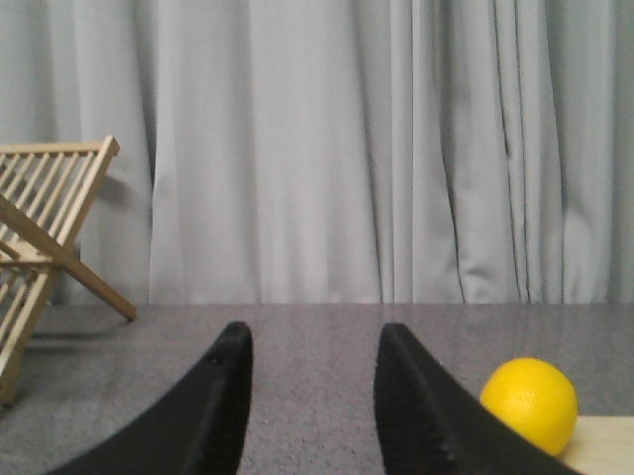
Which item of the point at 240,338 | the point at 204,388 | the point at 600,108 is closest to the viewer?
the point at 204,388

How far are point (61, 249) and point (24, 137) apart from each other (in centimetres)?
31.5

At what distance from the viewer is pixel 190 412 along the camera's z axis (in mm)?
74

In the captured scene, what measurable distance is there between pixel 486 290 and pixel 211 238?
0.436m

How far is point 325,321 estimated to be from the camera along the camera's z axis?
0.705 metres

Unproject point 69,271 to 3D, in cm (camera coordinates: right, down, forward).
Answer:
(-29.6, 6.4, 58.9)

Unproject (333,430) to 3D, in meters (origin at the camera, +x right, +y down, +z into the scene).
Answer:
(0.015, 0.198, 0.455)

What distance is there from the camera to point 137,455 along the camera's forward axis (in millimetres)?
63

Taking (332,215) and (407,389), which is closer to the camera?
(407,389)

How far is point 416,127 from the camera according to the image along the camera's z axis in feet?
2.302

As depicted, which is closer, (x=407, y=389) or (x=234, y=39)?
(x=407, y=389)

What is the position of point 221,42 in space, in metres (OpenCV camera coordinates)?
(-0.142, -0.259, 0.724)

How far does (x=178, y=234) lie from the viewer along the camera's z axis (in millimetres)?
772

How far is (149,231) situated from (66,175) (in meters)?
0.155

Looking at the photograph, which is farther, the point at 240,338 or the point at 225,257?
the point at 225,257

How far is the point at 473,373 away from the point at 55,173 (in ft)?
1.986

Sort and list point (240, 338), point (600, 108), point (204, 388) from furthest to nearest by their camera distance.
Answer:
point (600, 108)
point (240, 338)
point (204, 388)

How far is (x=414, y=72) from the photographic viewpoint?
0.689 m

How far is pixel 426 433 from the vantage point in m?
0.078

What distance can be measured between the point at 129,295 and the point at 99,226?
0.409 ft

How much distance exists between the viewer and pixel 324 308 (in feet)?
2.486

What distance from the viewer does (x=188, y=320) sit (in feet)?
2.389

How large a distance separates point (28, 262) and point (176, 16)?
38.9 centimetres
